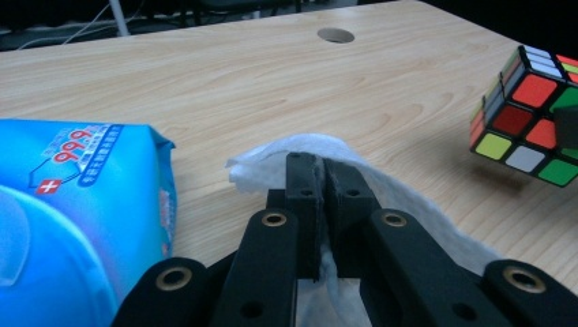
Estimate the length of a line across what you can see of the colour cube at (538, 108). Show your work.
Real size ≈ 7.1 cm
Edges: (516, 167), (560, 56)
Apparent size = sqrt((560 - 516)^2 + (167 - 56)^2) = 119 px
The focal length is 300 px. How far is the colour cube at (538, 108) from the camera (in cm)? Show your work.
Distance = focal length * real size / apparent size = 300 * 7.1 / 119 = 17.9 cm
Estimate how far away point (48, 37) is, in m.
1.54
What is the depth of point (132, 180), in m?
0.12
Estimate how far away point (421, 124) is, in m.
0.27
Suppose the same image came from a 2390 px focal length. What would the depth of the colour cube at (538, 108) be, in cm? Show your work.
Distance = focal length * real size / apparent size = 2390 * 7.1 / 119 = 142.6 cm
